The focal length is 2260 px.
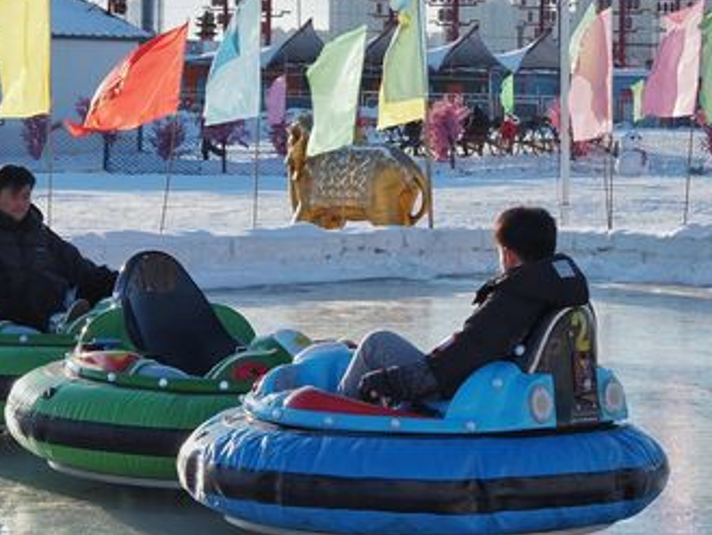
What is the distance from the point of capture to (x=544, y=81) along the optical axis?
2563 inches

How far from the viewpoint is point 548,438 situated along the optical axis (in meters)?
7.80

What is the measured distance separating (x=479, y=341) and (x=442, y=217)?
2090 centimetres

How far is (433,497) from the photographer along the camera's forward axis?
7.59 m

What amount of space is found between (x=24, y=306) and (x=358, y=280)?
10.4 m

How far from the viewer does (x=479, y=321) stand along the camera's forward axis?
7.84 meters

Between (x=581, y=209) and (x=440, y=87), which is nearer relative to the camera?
(x=581, y=209)

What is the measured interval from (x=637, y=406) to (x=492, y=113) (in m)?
42.6

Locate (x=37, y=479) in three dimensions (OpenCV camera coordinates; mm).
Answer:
(-1369, 914, 9863)

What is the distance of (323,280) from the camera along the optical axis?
21.2 meters

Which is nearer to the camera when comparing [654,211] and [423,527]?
[423,527]

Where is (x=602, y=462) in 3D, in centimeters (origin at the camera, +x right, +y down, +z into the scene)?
(85, 67, 777)

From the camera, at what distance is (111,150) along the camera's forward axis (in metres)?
45.4

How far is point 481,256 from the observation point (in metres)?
22.4

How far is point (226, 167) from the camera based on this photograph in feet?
141

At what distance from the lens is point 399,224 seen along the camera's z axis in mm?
24529

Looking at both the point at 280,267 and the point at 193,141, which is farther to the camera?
the point at 193,141

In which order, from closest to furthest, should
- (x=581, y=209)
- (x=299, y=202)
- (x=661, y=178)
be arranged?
1. (x=299, y=202)
2. (x=581, y=209)
3. (x=661, y=178)

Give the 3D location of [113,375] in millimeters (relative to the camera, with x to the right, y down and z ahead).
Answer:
(-981, 439, 9253)

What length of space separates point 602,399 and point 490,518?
28.0 inches

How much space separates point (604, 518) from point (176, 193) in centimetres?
2687

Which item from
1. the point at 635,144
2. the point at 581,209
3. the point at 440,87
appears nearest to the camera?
the point at 581,209

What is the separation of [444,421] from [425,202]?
16711 millimetres
